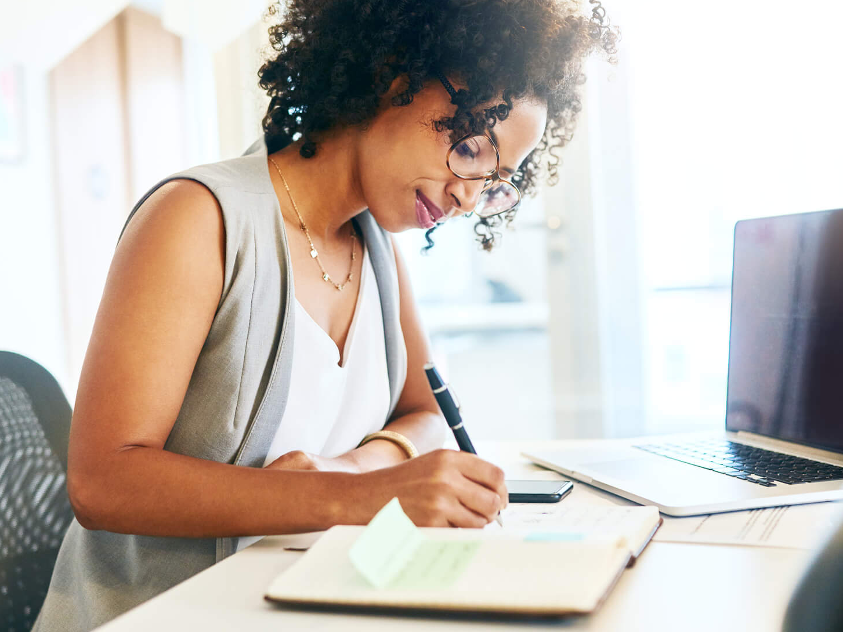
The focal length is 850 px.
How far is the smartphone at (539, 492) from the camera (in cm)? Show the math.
Edges: (506, 486), (572, 488)
Real size across the line of sight ≈ 7.3 cm
Apparent size = √((572 - 506)² + (488 - 486)²) = 66 px
Distance = focal length × real size / apparent size = 850 × 7.3 / 66 = 94.0 cm
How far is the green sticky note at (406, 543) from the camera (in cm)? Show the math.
Edges: (362, 533), (456, 580)
Real size across the line of sight ≈ 7.7 cm
Apparent size = √((456 - 362)² + (580 - 533)²) = 105 px
Distance = focal length × real size / apparent size = 850 × 7.7 / 105 = 62.3 cm
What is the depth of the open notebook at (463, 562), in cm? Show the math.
Edges: (267, 599), (660, 520)
Real size across the line of sight ≈ 28.5 cm
Apparent size = √((660 - 267)² + (599 - 520)²) = 401 px
Distance = focal length × real size / apparent size = 850 × 28.5 / 401 = 60.4 cm
